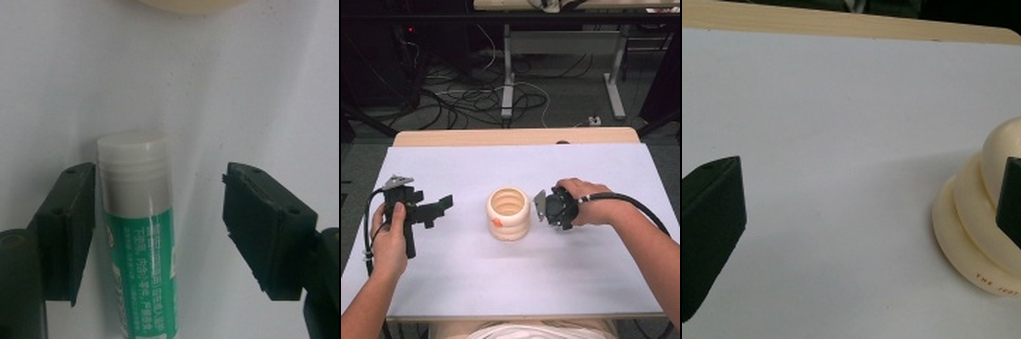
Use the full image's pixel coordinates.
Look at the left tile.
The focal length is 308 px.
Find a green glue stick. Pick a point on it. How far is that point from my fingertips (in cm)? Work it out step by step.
Where the fingertips would meet: pixel (156, 187), depth ≈ 11.2 cm
Green glue stick: pixel (137, 233), depth ≈ 10.6 cm
Forward = object depth - fingertip depth = 10.6 - 11.2 = -0.6 cm
Right of the fingertips ≈ -0.7 cm
Down from the fingertips ≈ 1.6 cm
Straight-line distance = √(forward² + right² + down²) = √((-0.6)² + (-0.7)² + 1.6²) = 1.8 cm
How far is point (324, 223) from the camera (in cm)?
18.0
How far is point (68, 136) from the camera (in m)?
0.113
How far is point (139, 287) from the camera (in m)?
0.112
